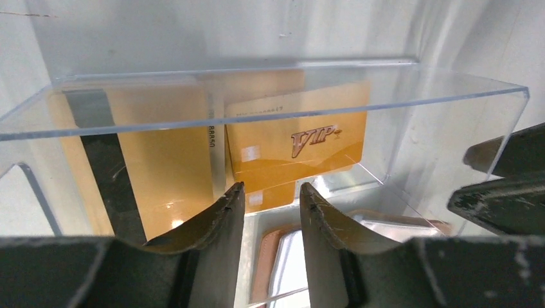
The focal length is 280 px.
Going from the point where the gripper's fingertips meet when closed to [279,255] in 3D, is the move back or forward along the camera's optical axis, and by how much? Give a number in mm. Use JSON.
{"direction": "forward", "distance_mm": 52}

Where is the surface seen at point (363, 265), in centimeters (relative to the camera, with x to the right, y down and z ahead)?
(1.5, 1.9, 4.6)

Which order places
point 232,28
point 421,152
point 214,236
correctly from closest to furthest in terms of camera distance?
point 214,236 → point 232,28 → point 421,152

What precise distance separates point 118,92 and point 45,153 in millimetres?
44

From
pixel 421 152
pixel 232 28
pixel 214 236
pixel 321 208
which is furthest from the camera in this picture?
pixel 421 152

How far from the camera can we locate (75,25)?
0.105 m

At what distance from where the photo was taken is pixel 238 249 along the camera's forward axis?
0.122 meters

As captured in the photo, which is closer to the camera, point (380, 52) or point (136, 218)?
point (136, 218)

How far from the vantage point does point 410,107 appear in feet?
0.618

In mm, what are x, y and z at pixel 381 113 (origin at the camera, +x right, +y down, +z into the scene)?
(70, -27, 181)

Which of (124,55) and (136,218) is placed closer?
(124,55)

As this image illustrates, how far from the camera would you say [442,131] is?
213 millimetres

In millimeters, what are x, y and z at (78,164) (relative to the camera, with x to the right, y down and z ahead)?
(-85, 4, 118)

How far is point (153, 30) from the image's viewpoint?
0.114 metres

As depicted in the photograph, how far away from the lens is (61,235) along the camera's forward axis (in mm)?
142

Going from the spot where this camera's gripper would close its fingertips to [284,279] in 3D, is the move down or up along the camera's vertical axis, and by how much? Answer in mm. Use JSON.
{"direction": "down", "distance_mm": 79}

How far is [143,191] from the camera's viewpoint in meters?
0.131

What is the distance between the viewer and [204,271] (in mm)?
65

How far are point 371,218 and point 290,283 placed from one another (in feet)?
0.273

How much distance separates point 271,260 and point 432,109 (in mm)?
160

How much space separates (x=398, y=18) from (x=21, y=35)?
17.2 cm

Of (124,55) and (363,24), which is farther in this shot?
(363,24)

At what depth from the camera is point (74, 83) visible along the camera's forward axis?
0.371 feet

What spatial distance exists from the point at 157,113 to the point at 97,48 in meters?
0.034

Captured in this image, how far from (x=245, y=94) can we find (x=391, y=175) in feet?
0.455

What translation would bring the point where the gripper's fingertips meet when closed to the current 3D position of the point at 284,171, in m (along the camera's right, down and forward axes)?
(0.007, -0.009, 0.015)

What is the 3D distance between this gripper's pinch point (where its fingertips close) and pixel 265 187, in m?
0.017
